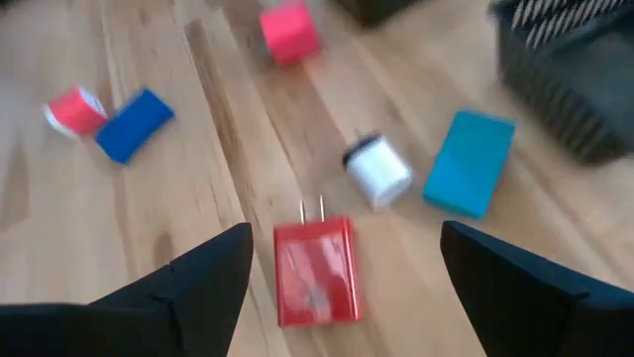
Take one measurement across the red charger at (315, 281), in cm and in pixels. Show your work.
Actual span ≈ 5.3 cm
Edge pixels: (310, 222), (320, 322)
Span in pixels = sqrt((320 - 310)^2 + (322 - 222)^2) = 100 px
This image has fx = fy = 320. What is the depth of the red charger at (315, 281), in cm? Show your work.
Distance from the camera = focal length * actual span / span in pixels = 320 * 5.3 / 100 = 17.0 cm
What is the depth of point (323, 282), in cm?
17.2
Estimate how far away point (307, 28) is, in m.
0.245
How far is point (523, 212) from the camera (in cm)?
18.6
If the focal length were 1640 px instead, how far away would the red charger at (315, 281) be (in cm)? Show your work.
Distance from the camera = focal length * actual span / span in pixels = 1640 * 5.3 / 100 = 86.9 cm
